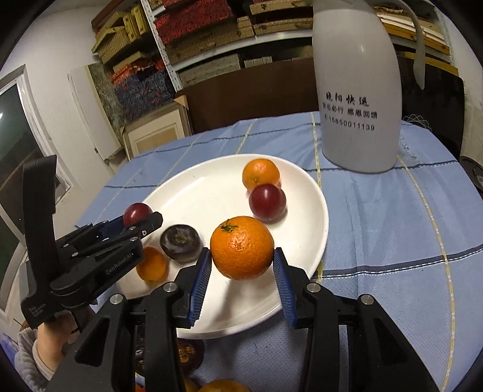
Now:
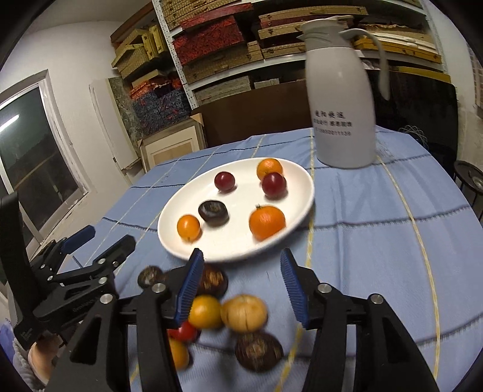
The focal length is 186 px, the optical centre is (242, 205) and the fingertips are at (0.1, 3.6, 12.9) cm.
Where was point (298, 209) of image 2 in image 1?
[304, 243]
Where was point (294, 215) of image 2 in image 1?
[299, 251]
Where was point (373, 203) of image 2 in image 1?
[401, 232]
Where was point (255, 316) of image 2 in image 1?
out of view
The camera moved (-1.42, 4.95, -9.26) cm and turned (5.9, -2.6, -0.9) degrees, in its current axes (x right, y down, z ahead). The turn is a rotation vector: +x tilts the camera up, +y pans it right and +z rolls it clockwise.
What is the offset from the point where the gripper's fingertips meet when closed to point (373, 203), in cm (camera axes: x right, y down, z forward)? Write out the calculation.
Same point in image 1: (401, 232)
Lens distortion: too large to triangulate
Depth by eye ≈ 22.7 cm
Right of the camera ≈ 19.3 cm
Down from the camera ≈ -0.3 cm
From the fingertips = (right, down, depth) − fingertips = (19.3, -0.3, 22.7) − (0.1, 3.6, 12.9) = (19.2, -3.9, 9.8) cm
Between the fingers? no
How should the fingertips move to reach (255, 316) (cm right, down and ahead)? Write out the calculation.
Same point in image 1: out of view, so can't triangulate
Depth by eye ≈ 13.8 cm
Right of the camera ≈ 1.0 cm
Down from the camera ≈ 9.5 cm
From the fingertips = (right, down, depth) − fingertips = (1.0, 9.5, 13.8) − (0.1, 3.6, 12.9) = (0.9, 5.9, 0.9) cm
Between the fingers? no
